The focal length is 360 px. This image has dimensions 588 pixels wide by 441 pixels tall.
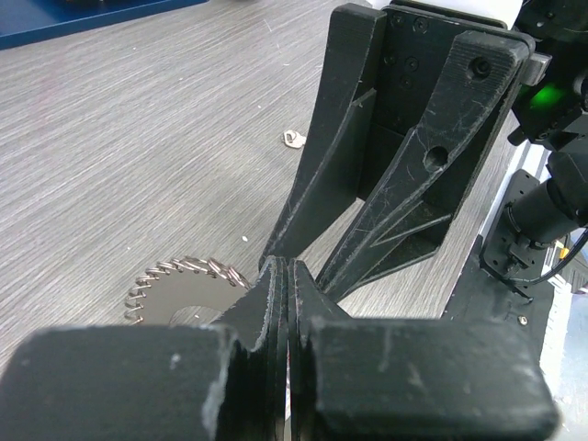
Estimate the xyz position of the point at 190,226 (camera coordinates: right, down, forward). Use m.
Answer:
(-0.091, 0.004, 0.314)

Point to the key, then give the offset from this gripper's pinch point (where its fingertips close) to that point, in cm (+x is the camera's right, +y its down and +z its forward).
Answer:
[294,138], offset (0.3, -11.2, 25.3)

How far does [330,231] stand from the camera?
1.173 ft

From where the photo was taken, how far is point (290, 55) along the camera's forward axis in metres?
0.482

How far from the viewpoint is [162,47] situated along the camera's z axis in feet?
1.358

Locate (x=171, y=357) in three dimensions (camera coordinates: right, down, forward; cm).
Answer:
(-1.1, 1.2, 3.2)

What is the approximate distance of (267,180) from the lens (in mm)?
365

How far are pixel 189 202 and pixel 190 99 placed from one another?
0.430ft

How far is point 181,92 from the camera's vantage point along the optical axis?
38.8cm

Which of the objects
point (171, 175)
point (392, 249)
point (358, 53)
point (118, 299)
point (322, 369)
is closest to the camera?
point (322, 369)

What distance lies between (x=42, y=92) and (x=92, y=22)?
0.111m

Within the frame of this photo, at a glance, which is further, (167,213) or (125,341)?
(167,213)

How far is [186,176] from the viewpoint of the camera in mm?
337

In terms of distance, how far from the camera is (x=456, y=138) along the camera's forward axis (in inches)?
5.05

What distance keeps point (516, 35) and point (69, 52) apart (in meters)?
0.411

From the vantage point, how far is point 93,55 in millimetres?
376

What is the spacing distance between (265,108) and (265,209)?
13.6 cm

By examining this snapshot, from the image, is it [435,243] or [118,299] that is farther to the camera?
[118,299]

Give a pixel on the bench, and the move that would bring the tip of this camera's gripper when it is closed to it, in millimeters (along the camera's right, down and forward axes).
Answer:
(138,138), offset (-146, -99, 193)
